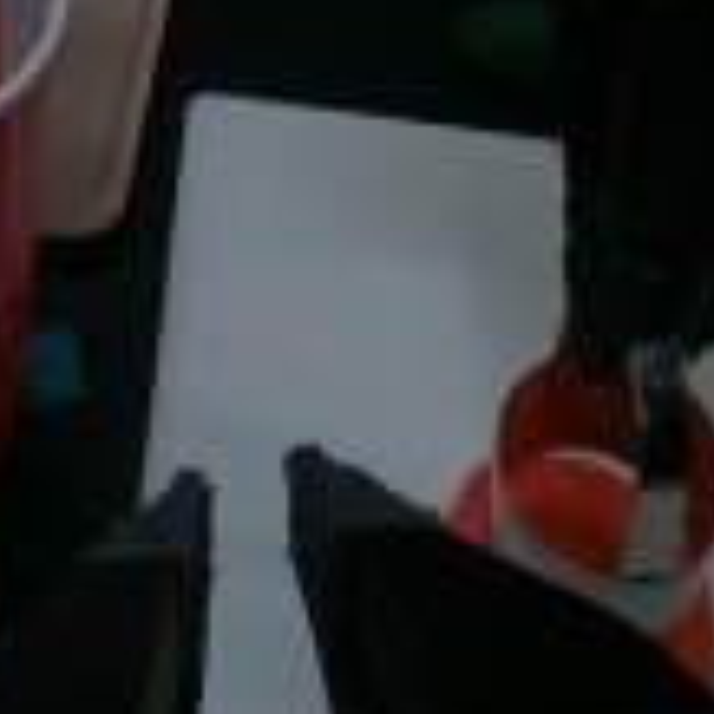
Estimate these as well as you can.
Query: How far off is the surface at [219, 337] from whoever took this picture? Answer in a sentence.
Result: In this image, the depth of the surface at [219, 337] is roughly 30.9 centimeters.
Query: the depth at the surface at [533, 350]? Answer in a sentence.
Result: The distance between the lens and the surface at [533, 350] is 32.8 centimeters.
Query: Please tell me the depth of the surface at [638, 645] as seen from the camera. Tell me briefly.
Result: The surface at [638, 645] sits 9.0 centimeters from the camera.
Query: How far away does the surface at [193, 75] sit from the point where this was shot? Answer in a sentence.
Result: Along the camera's viewing axis, the surface at [193, 75] is 37.9 centimeters out.
Query: Okay, the surface at [9, 363] versus the surface at [49, 677]: which one's closer to the camera? Answer in a sentence.
Result: For the surface at [9, 363] versus the surface at [49, 677], closer to the camera is the surface at [49, 677].
Query: What's the range from the camera to the surface at [258, 488]? Answer in a sentence.
Result: The estimated depth of the surface at [258, 488] from the camera is 28.3 centimeters.
